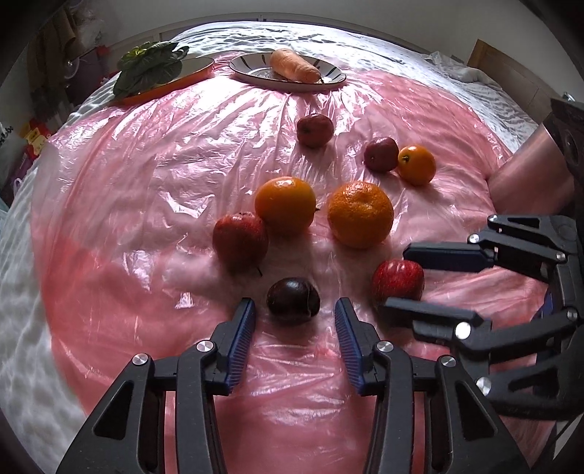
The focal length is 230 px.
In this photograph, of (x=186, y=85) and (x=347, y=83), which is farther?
(x=347, y=83)

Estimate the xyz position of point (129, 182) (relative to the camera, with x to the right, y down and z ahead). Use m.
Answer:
(-0.124, -0.049, 0.132)

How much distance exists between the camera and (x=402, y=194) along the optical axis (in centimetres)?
17.3

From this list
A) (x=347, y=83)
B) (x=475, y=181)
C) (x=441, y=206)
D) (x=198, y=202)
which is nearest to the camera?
(x=198, y=202)

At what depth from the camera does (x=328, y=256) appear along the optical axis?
0.468 feet

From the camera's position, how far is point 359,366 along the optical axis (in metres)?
0.070

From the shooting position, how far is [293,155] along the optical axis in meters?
0.174

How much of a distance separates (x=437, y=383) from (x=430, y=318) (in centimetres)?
3.5

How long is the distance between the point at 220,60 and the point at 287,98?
21.8cm

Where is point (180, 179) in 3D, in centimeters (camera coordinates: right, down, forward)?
(-8.0, -4.7, 14.0)

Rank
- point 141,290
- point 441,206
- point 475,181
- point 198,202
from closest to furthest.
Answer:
point 141,290
point 198,202
point 441,206
point 475,181

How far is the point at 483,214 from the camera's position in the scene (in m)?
0.177

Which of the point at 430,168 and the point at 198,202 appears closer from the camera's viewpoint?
the point at 198,202

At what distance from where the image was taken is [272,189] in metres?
0.129

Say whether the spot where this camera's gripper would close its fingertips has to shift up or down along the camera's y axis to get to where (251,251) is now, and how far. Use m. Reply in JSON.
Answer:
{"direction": "up", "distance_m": 0.032}

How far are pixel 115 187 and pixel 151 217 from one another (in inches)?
2.05

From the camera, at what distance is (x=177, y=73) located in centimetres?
23.0

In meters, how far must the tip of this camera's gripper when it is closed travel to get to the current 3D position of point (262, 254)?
0.035

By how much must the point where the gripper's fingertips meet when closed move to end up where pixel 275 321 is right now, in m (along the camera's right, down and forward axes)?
(-0.009, 0.006, -0.014)

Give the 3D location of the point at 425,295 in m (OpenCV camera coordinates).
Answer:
(0.085, 0.032, 0.124)

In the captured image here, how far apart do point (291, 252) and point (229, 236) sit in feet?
0.143

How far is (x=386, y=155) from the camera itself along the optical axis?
0.569 feet

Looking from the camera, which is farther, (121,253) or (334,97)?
(334,97)

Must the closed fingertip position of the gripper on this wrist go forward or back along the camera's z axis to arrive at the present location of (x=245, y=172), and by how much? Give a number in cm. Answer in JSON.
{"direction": "forward", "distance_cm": 2.3}

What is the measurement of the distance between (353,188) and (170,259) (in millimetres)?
119

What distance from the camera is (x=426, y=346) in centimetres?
10.7

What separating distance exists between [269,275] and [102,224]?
0.415 feet
